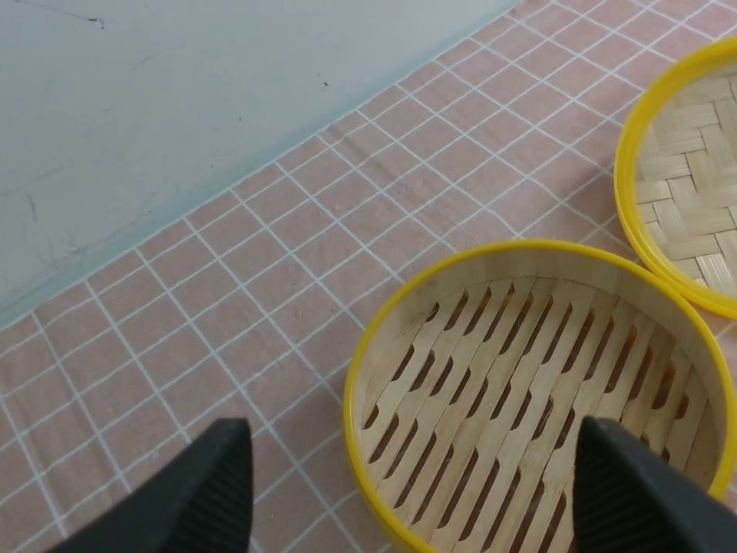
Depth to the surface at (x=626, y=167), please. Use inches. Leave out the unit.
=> 20.1
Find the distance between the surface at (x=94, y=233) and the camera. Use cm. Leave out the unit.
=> 59.2
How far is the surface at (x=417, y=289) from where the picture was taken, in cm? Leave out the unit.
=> 46.8
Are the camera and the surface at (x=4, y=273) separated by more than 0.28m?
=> Yes
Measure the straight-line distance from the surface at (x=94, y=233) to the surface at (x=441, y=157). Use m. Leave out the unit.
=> 0.306
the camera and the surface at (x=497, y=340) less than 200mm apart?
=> No
